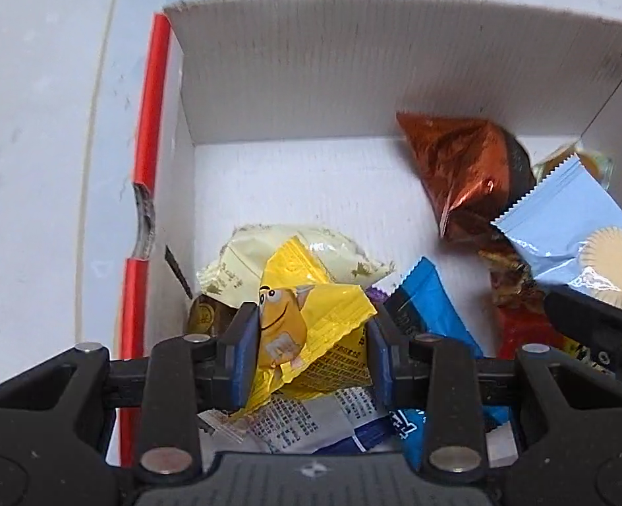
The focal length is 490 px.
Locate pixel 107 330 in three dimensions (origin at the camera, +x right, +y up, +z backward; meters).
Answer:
(-0.108, -0.043, -0.248)

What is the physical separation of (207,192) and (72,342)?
0.380 feet

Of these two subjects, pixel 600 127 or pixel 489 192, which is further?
pixel 600 127

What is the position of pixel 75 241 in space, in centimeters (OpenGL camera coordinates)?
(-13.7, 0.4, -26.5)

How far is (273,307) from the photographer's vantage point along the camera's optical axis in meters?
0.147

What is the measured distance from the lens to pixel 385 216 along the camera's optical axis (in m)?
0.282

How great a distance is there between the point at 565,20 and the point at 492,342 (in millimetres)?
179

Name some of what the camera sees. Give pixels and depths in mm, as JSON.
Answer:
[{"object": "yellow candy pack", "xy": [304, 332], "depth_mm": 143}, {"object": "red box", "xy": [449, 74], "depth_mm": 254}]

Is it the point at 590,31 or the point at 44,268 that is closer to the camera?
the point at 590,31

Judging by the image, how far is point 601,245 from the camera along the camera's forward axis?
0.161 metres

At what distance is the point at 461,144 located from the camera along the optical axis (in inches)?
9.98

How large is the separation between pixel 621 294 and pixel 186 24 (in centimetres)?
21.5

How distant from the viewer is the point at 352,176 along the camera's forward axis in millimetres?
290

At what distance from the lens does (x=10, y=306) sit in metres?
0.247

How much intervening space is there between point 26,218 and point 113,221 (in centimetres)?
6.0

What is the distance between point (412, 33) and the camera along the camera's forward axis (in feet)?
0.742

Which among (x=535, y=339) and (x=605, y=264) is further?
(x=535, y=339)

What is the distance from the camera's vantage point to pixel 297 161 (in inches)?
11.50
